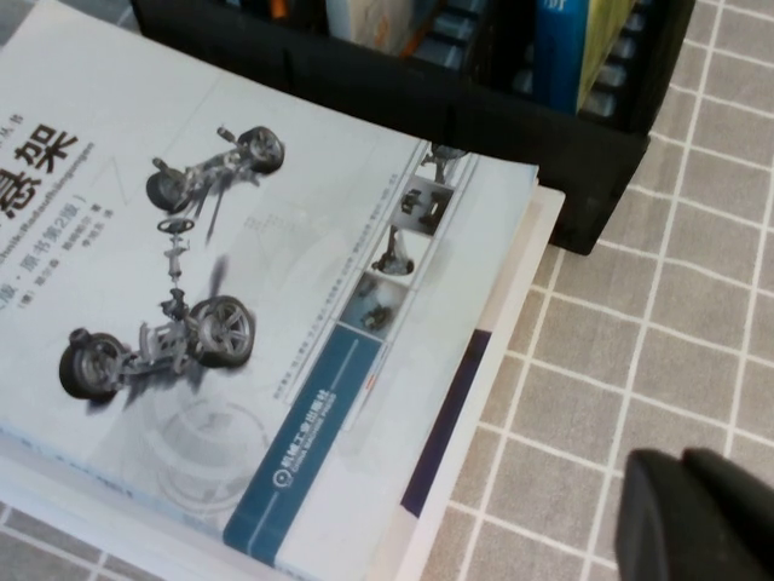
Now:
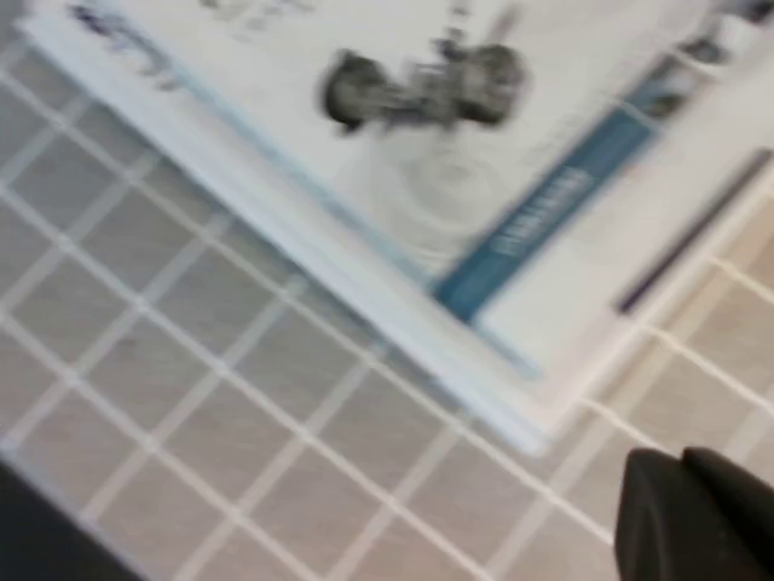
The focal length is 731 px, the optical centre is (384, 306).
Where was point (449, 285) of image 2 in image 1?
[242, 532]
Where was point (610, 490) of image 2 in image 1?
out of view
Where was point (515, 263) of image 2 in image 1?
[300, 493]
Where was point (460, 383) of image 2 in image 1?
out of view
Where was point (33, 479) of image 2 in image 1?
out of view
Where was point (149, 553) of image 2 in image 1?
out of view
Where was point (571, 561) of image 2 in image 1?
out of view
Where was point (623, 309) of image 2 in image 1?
[407, 508]
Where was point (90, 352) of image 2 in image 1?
out of view
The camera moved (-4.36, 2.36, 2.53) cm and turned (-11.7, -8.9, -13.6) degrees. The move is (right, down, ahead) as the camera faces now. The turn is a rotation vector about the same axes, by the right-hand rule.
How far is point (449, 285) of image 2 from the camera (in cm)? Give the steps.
Same point in image 1: (242, 532)
Lens distortion: small
Corrected for the turn = (242, 532) rotated by (11.7, 8.9, 13.6) degrees = (331, 350)
Disparity in x = 331 - 449 = -118 px
Pixels from centre = 331 - 384 = -53 px
Depth = (focal length × move right - pixels from centre × move ahead) / disparity = (731 × (-4.36) - (-53) × 2.53) / (-118) = (-3187.16 - (-134.09)) / (-118) = -3053.07 / (-118) = 25.9 cm
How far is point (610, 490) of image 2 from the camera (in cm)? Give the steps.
Same point in image 1: out of view, so can't triangulate
Depth ≈ 29.6 cm
